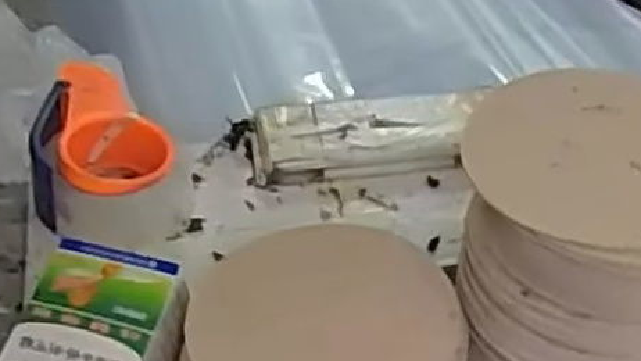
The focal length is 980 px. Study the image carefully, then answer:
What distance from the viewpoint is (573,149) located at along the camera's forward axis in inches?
21.63

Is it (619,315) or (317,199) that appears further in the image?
(317,199)

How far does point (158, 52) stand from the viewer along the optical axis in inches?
52.01

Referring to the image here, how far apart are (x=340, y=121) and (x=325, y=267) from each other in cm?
19.7

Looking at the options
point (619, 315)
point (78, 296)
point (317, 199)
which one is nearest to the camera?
point (619, 315)

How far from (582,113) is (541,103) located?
0.088ft

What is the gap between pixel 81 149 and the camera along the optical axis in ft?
2.356

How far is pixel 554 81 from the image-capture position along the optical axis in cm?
59.8

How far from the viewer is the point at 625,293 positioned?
486 millimetres

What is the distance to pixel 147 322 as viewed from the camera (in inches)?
22.26

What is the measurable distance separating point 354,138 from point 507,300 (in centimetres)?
25.9

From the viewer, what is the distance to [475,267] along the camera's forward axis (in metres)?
0.539

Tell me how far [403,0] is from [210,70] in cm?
29.8

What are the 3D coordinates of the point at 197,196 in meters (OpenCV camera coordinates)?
(-0.090, 0.012, 0.725)

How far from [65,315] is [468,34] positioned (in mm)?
587

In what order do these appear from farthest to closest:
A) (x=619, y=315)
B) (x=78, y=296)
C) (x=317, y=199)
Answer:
1. (x=317, y=199)
2. (x=78, y=296)
3. (x=619, y=315)

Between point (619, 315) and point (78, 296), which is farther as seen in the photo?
point (78, 296)

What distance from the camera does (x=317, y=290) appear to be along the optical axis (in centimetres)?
57.9

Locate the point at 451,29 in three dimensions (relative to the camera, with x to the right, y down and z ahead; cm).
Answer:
(13.5, -15.4, 101.8)

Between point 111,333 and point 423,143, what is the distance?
0.972ft

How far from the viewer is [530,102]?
588mm

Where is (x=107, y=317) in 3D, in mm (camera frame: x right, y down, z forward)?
(-123, 79, 567)
